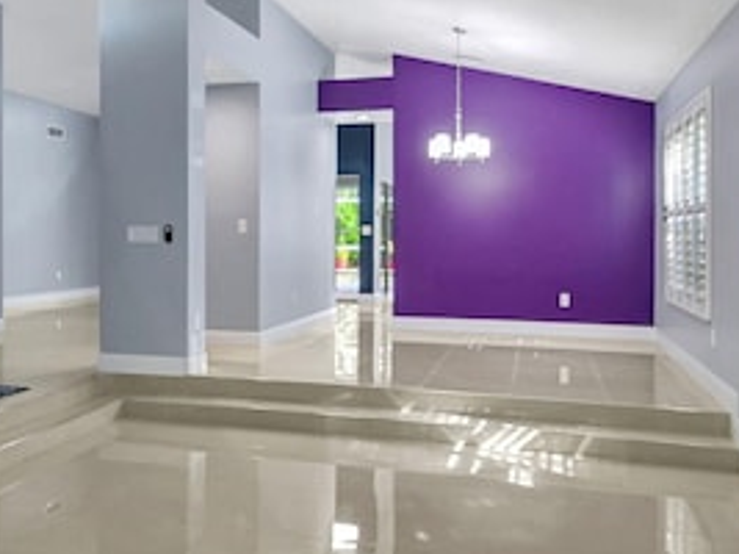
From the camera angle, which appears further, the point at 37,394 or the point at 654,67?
the point at 654,67

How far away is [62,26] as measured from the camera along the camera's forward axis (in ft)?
28.0

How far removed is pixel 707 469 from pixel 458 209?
4674mm

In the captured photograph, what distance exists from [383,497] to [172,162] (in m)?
3.12

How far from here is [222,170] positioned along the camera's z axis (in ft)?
26.6

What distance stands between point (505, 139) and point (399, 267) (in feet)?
6.09

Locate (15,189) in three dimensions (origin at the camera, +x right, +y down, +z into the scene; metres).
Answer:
(-4.69, -1.17, 10.67)

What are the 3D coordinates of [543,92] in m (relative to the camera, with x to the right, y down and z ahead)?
(1.92, -2.06, 9.04)

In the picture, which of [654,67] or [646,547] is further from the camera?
[654,67]

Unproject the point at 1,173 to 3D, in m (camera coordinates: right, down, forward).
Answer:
(-4.31, -1.23, 9.39)

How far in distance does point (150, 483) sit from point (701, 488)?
9.97 feet

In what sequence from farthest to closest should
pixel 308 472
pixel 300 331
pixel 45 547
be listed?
1. pixel 300 331
2. pixel 308 472
3. pixel 45 547

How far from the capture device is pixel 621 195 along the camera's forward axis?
29.2ft

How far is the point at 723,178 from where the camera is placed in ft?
18.2

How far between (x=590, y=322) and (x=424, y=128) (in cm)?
277

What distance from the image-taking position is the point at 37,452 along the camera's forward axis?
5.19 m

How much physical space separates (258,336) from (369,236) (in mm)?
5599

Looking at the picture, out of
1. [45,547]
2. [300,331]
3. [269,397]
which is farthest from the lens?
[300,331]

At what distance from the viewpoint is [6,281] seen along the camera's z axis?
10627 mm

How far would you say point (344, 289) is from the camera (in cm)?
1369

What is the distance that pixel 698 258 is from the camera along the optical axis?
650 centimetres

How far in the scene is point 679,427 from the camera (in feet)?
18.1

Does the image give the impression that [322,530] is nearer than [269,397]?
Yes
